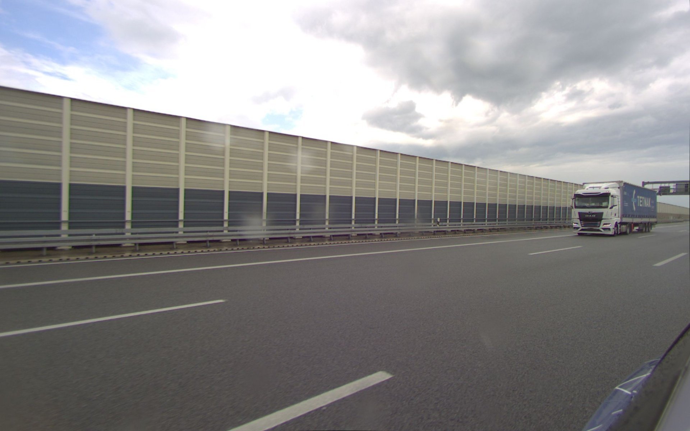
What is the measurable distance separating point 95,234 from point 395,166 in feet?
56.9

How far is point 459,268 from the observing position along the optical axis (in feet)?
31.9

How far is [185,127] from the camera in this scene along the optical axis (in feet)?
51.4

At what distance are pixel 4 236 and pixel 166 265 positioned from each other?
6610mm

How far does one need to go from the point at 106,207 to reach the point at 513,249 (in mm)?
16489

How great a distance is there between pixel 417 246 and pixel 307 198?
22.3 ft

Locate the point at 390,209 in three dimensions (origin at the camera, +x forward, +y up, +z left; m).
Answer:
(23.98, 0.09, -3.40)

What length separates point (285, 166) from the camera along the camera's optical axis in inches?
741

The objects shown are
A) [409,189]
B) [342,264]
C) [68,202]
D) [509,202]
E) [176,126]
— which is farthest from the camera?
[509,202]

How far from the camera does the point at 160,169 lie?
15.0m

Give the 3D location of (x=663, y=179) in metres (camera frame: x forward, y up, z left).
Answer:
(76.96, 6.58, -69.71)

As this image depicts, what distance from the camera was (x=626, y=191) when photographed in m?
27.1

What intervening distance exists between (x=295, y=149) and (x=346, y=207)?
475 cm

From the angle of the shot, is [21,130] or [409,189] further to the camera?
[409,189]

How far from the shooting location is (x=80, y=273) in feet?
28.7

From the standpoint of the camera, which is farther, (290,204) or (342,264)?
(290,204)

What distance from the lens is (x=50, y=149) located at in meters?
12.8

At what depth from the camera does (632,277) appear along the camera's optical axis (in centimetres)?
847

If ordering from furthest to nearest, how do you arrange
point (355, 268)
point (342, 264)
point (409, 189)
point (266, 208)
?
point (409, 189), point (266, 208), point (342, 264), point (355, 268)

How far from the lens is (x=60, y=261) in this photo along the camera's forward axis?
1104cm

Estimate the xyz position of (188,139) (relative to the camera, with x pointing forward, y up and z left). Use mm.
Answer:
(15719, 3036, 6693)

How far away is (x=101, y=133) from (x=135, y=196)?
101 inches

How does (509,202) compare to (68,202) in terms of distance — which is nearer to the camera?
(68,202)
